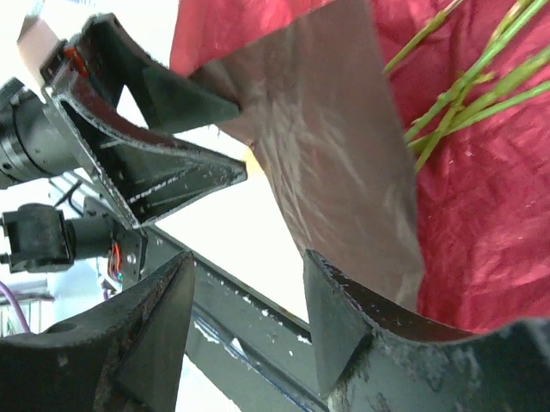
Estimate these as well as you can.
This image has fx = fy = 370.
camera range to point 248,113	0.324 m.
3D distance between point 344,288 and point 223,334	0.326 m.
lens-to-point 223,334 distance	0.394 m.
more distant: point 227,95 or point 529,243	Point 227,95.
